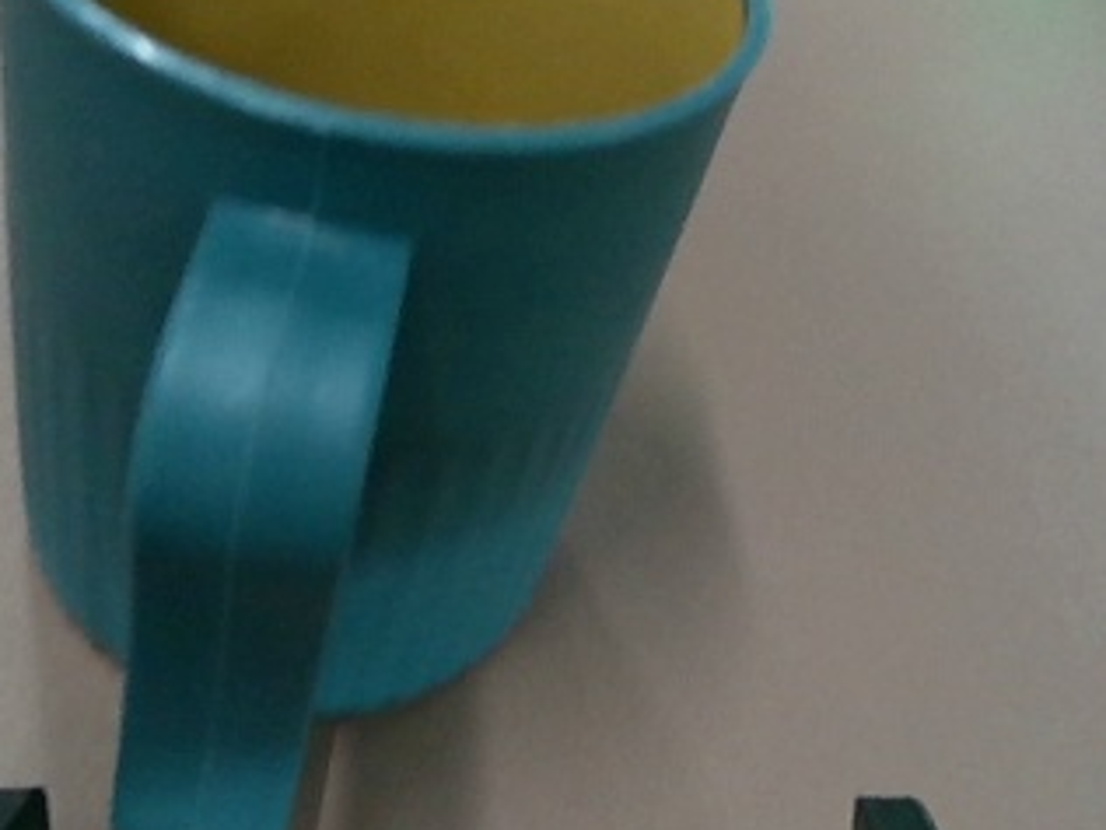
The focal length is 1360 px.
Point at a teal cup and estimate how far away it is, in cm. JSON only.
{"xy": [379, 54], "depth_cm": 18.9}
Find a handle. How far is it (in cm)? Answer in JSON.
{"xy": [257, 429], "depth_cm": 10.4}
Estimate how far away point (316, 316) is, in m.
0.108
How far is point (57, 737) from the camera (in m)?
0.164
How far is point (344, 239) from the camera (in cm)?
11.6
